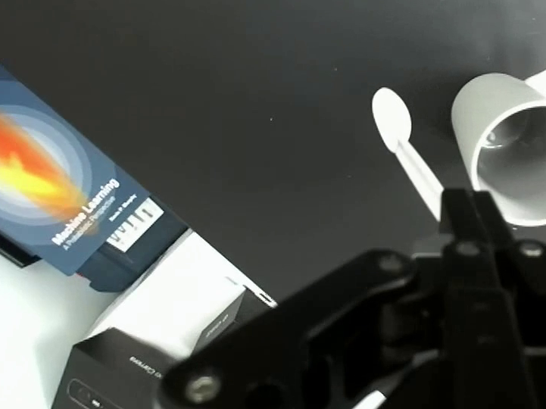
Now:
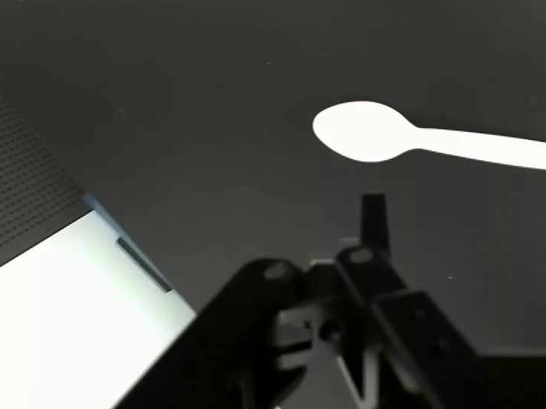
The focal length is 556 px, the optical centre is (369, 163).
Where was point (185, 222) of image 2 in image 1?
[107, 75]
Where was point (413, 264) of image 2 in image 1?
[308, 67]
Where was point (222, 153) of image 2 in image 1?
[142, 1]
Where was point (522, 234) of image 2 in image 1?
[380, 23]
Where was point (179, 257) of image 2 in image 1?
[101, 114]
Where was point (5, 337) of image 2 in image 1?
out of view
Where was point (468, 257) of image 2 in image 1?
[346, 51]
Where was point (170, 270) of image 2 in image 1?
[91, 129]
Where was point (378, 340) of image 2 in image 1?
on the gripper
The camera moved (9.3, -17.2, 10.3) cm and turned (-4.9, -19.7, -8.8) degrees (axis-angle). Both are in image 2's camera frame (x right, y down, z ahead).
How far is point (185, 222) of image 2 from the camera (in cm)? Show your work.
In image 1: (107, 75)
Lens distortion: small
With the camera's turn undone = (107, 75) rotated by (4.9, 19.7, 8.8) degrees = (330, 13)
Parallax in y = 13 - 222 = -209 px
Pixels from centre = 13 - 163 = -150 px
Depth = (focal length · move down - pixels from centre · move ahead) / parallax = (556 · (-17.2) - (-150) · 10.3) / (-209) = (-9563.2 - (-1545)) / (-209) = -8018.2 / (-209) = 38.4 cm
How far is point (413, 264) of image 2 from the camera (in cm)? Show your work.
In image 1: (308, 67)
Lens distortion: small
With the camera's turn undone = (308, 67) rotated by (4.9, 19.7, 8.8) degrees = (522, 20)
Parallax in y = 20 - 264 = -244 px
Pixels from centre = 20 - 163 = -143 px
Depth = (focal length · move down - pixels from centre · move ahead) / parallax = (556 · (-17.2) - (-143) · 10.3) / (-244) = (-9563.2 - (-1472.9)) / (-244) = -8090.3 / (-244) = 33.2 cm
